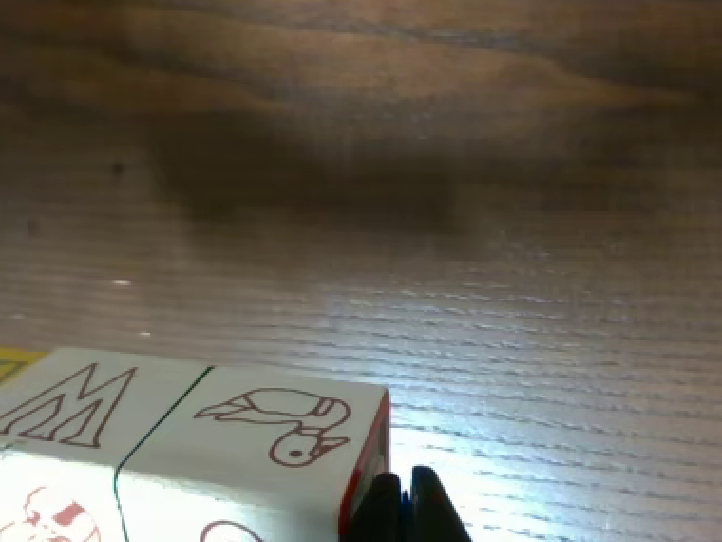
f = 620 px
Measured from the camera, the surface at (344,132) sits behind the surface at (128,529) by 3.5in.
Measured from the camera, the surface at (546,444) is 6.3in away.
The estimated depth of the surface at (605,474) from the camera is 6.1in.
